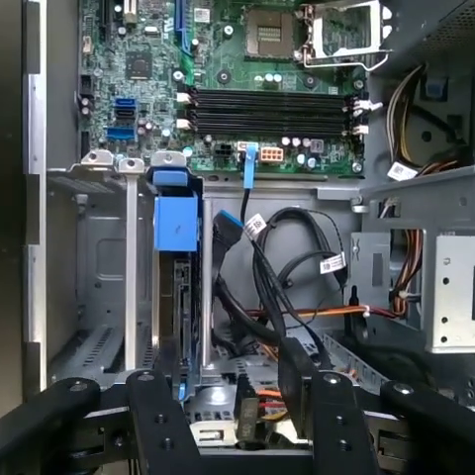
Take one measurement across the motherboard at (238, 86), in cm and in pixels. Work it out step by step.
Real span: about 24.5 cm
Edge pixels: (79, 81), (365, 91)
Span in pixels = sqrt((365 - 79)^2 + (91 - 81)^2) = 286 px
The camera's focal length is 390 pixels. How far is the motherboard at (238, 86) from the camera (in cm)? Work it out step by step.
Depth = focal length * real span / span in pixels = 390 * 24.5 / 286 = 33.4 cm
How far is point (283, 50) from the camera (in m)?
0.333
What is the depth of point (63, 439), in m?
0.095
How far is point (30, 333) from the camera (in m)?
0.179
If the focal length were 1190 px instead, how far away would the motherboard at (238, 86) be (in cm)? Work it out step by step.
Depth = focal length * real span / span in pixels = 1190 * 24.5 / 286 = 101.9 cm
